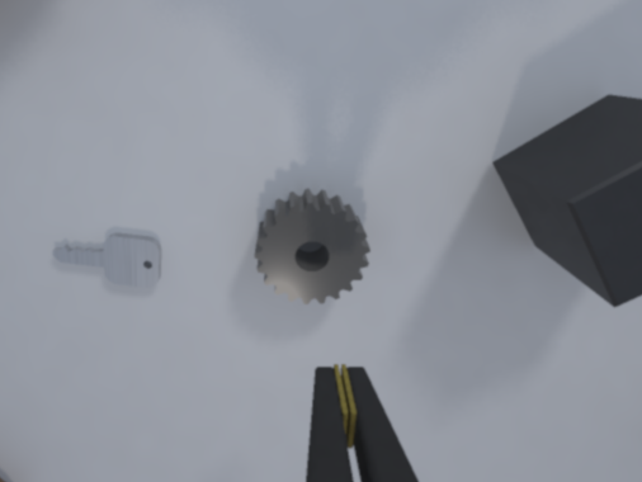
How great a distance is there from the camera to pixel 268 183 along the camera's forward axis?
154 millimetres

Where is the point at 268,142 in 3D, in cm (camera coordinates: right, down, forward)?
(-2.1, -3.9, 14.7)

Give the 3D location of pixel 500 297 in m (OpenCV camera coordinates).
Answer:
(0.080, 0.025, 0.190)

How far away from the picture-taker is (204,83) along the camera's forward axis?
0.134 metres

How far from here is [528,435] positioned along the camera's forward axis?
234 millimetres

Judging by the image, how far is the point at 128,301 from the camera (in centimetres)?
17.4

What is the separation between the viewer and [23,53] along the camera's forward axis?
12.3cm

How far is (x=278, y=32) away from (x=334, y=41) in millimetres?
20

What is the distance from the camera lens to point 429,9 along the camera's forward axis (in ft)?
0.432

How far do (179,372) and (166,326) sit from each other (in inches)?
1.14

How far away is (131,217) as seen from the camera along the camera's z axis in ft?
0.509

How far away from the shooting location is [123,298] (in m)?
0.173
